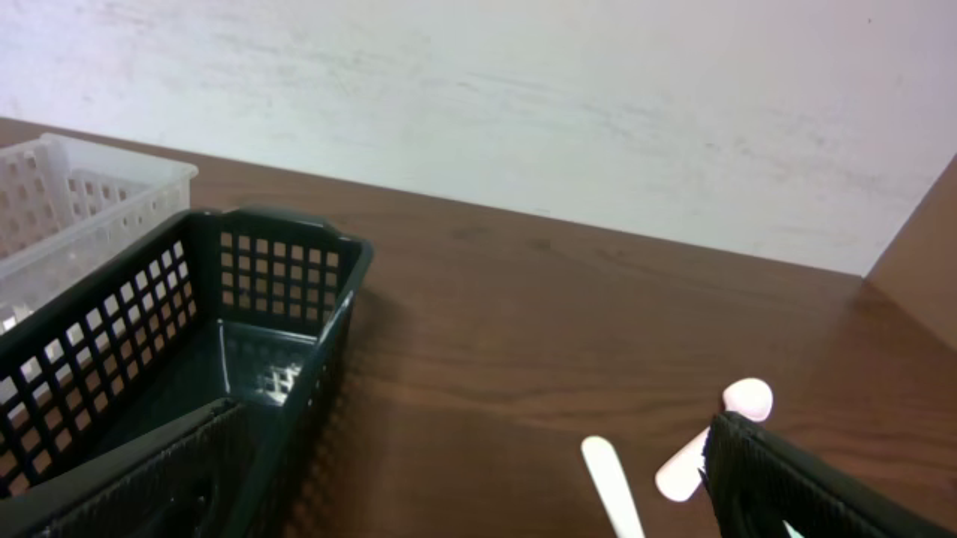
From the jaws, how far left or right is the white basket at (x=87, y=193) in inches? Tell me briefly.
Answer:
From here, 11.7 inches left.
From the jaws, how far left or right is the black basket at (x=171, y=366) in inches? Tell me briefly.
Answer:
From here, 7.5 inches left.
From the jaws, how far left or right is the white spoon at (x=749, y=398) in inches? Tell me briefly.
Answer:
From here, 8.5 inches right.
Along the approach vector, what's the offset from the TCP to the white basket at (x=87, y=193) in inches? Tell me briefly.
Answer:
Something like 11.1 inches.
